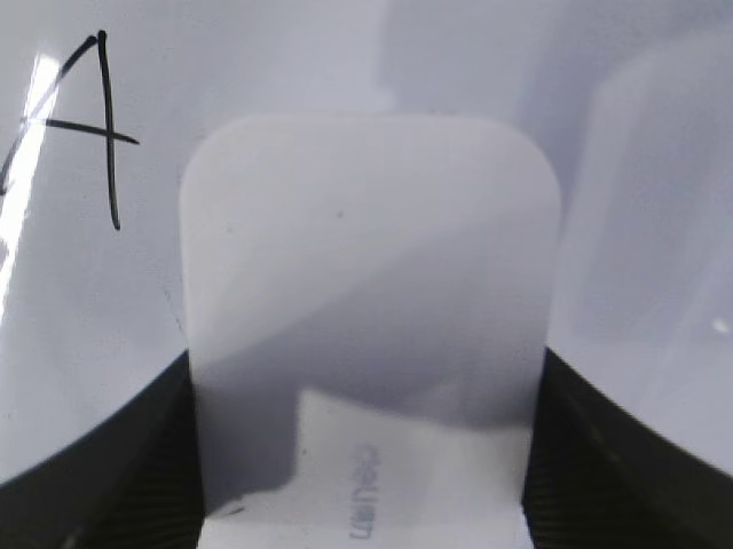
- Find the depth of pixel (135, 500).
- About 71mm.
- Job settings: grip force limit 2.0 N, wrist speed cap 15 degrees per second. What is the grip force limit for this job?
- 2.0 N
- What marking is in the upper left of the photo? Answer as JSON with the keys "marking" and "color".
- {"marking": "hand-drawn strokes resembling a letter A", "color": "black"}
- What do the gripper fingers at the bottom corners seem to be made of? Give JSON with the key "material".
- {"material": "dark rubber or plastic"}
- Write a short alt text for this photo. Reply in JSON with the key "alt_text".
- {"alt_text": "Close-up of a pale rounded block between dark gripper fingers, above a glossy light surface with black pen strokes"}
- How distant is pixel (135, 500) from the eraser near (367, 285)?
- About 46mm apart.
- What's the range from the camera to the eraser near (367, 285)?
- About 95mm.
